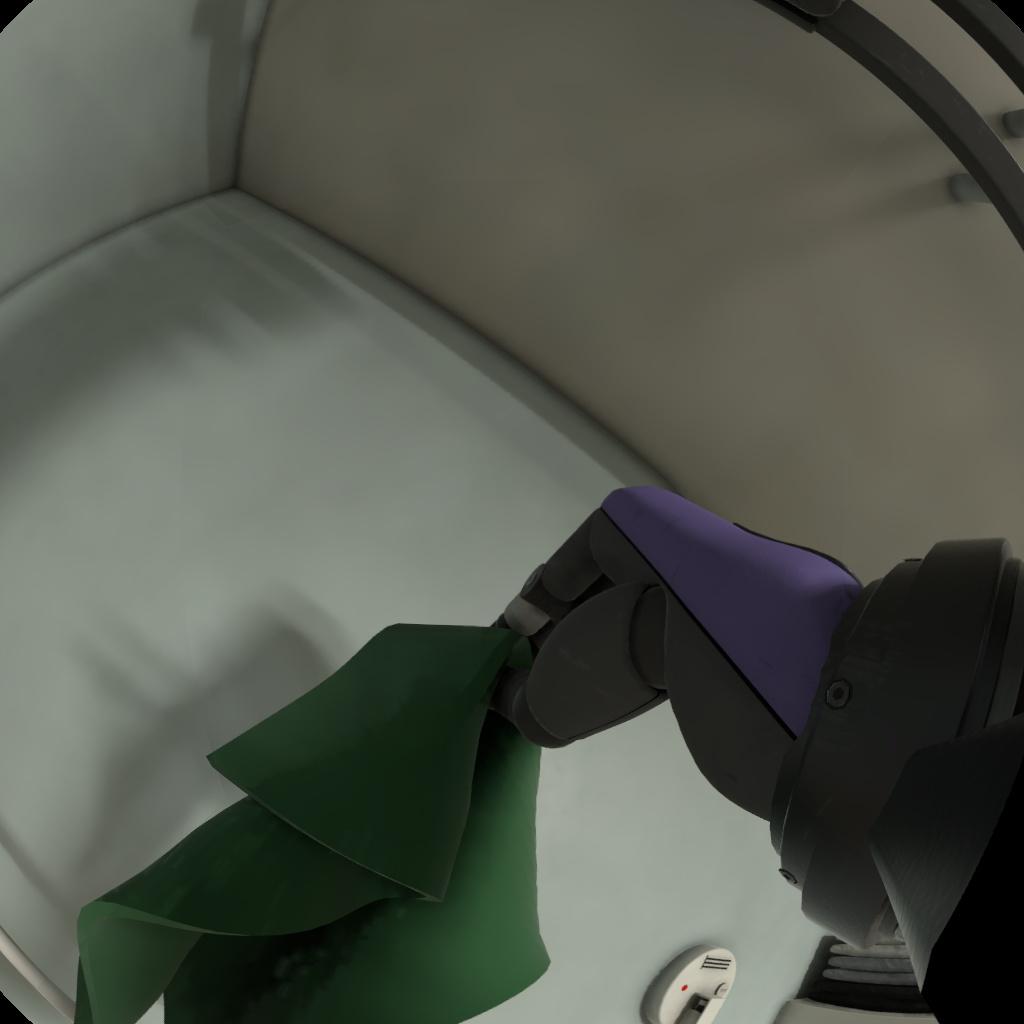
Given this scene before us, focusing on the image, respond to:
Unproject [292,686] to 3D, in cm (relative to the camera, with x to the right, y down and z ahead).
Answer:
(-19.5, 15.5, 31.8)

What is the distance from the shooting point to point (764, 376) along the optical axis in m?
0.467

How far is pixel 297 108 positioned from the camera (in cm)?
45.9

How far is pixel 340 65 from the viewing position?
378 millimetres

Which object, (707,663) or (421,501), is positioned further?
(421,501)

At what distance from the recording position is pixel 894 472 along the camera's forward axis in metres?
0.424

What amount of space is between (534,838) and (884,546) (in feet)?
2.294

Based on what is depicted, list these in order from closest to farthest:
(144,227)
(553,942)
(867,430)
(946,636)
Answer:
1. (946,636)
2. (553,942)
3. (867,430)
4. (144,227)

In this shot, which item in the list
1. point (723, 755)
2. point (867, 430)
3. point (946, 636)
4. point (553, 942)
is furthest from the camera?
point (867, 430)

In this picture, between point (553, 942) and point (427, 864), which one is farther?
point (553, 942)

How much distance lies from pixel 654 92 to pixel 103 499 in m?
0.760

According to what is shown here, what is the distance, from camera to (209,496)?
1.187 ft

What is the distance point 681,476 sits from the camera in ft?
2.094

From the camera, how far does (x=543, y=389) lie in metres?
0.646

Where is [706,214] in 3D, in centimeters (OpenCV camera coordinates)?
(22.9, -35.0, 37.4)

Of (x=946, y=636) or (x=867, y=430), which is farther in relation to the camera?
(x=867, y=430)

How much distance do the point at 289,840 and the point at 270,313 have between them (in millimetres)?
650

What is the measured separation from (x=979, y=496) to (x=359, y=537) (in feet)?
2.776

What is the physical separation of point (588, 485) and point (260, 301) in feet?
1.875

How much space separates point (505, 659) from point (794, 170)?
54.8 centimetres

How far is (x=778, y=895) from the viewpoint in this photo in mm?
356

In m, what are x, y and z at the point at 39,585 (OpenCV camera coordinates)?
(-0.478, 0.074, 0.228)

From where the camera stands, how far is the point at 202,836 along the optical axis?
6.2 cm
